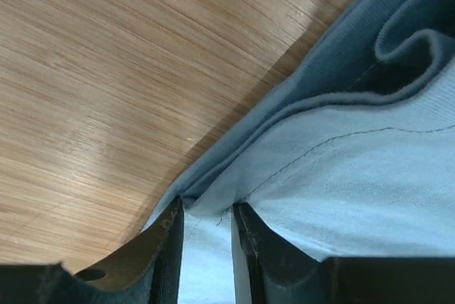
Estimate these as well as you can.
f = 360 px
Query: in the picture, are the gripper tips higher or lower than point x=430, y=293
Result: In the picture, the gripper tips appear higher than point x=430, y=293.
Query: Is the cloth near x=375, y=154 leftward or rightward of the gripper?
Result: Right, that's it.
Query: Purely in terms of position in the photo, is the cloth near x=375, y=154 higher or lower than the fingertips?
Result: The cloth near x=375, y=154 is higher in the photo.
